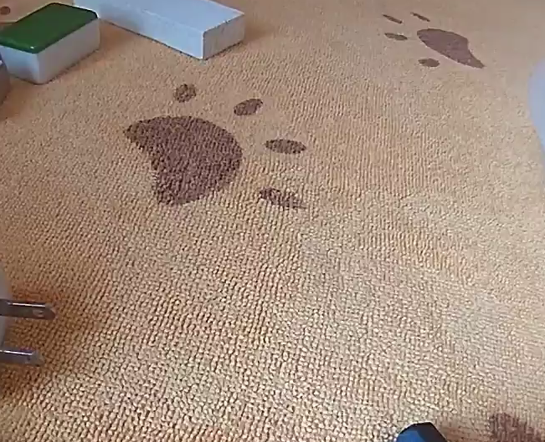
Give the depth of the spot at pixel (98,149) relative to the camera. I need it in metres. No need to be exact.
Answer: Roughly 0.17 metres from the viewpoint.
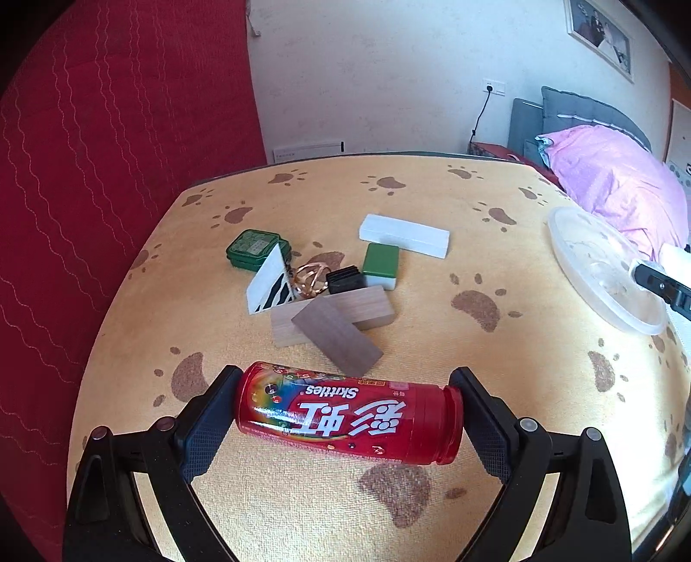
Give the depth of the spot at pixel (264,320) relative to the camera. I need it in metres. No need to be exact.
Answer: Roughly 0.21 metres from the viewpoint.
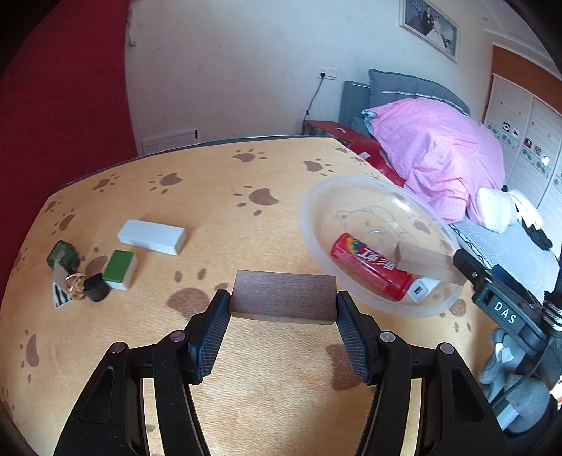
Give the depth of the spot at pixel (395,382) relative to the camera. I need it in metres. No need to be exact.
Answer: Roughly 0.05 metres from the viewpoint.
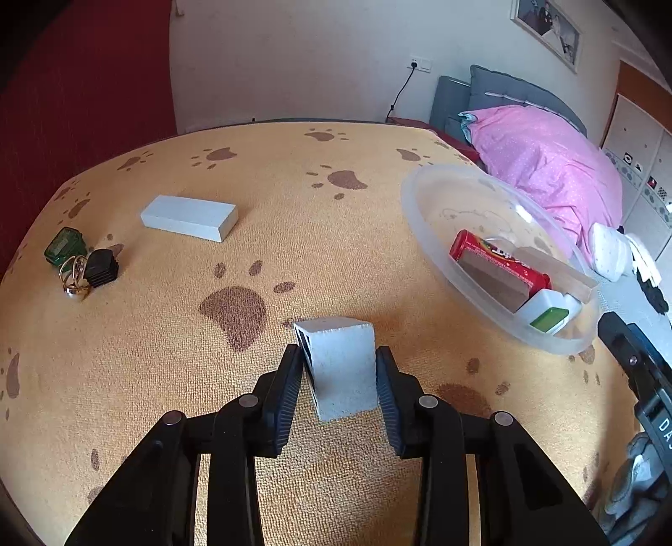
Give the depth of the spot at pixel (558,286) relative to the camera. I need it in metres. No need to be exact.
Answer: Roughly 0.17 metres from the viewpoint.
